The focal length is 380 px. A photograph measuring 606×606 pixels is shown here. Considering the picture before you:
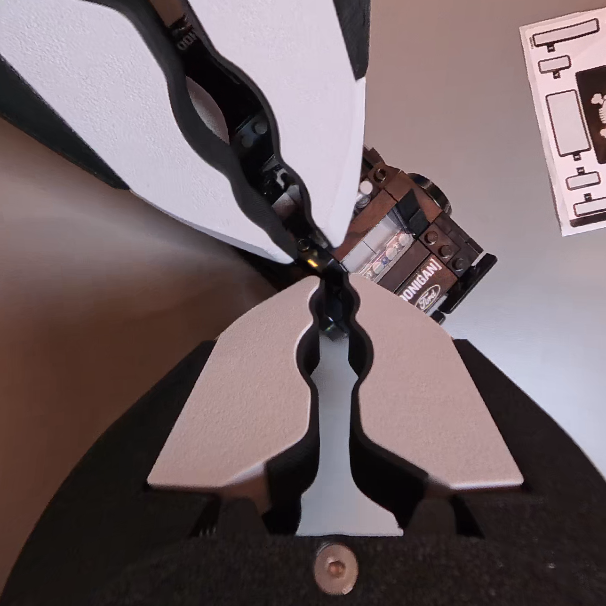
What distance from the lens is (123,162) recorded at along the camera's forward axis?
98 millimetres

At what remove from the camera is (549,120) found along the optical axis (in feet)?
0.59

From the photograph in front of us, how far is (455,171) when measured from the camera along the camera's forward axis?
0.18 metres

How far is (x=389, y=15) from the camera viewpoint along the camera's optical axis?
0.601ft

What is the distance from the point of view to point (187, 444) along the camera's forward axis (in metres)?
0.07

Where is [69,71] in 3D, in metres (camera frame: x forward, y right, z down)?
(0.083, -0.048, -0.048)

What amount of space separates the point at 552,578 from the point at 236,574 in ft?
0.13

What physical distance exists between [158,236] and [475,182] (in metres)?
0.15

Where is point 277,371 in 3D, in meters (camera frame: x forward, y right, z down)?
(0.087, -0.005, 0.016)

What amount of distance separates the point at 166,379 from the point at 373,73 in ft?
0.57

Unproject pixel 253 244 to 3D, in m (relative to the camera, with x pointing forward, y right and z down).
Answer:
(0.120, -0.015, -0.018)

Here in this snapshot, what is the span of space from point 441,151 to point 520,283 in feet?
0.25

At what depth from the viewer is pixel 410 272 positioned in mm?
150

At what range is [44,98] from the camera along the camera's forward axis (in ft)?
0.28

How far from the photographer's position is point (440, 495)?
0.06 m

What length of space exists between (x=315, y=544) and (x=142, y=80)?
95mm

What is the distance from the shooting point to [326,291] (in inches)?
5.86
